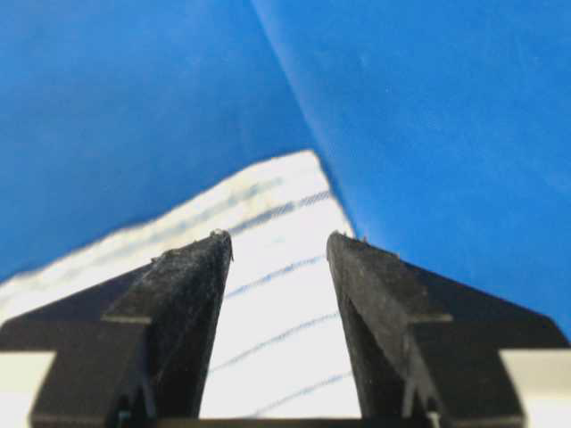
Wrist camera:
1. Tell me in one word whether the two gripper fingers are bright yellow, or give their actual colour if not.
Black
2. So how far away from us is the towel at pixel (277, 304) in this picture (centimeters)?
Roughly 26.5 cm
3. Tell me if the point at (501, 78) is nearer to the camera than 10 cm. (Y/N)
N
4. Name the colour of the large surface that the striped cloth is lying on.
Blue
5. How far would I have to move to get from the towel at pixel (277, 304) to the point at (501, 78) in a straight line (centimeters)?
Roughly 16.5 cm
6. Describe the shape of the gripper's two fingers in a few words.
Angular, tapering towards the tips
